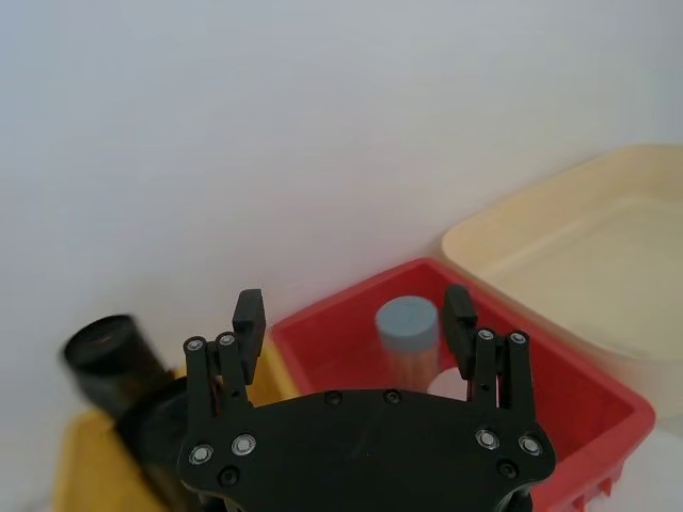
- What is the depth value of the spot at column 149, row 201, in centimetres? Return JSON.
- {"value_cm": 30.8}
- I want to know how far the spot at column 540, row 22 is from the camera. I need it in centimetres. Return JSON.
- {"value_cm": 42.9}
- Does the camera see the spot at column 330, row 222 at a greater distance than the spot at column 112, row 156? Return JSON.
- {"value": true}
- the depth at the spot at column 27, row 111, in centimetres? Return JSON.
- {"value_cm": 25.8}
